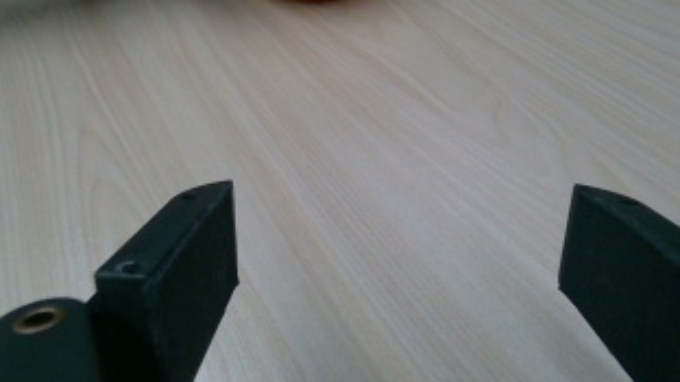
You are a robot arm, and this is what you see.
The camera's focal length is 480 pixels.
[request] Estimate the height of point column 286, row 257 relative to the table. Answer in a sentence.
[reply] Its height is 0 millimetres.
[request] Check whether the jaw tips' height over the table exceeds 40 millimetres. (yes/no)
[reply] Yes.
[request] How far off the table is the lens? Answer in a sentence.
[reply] The camera is at 154 millimetres.
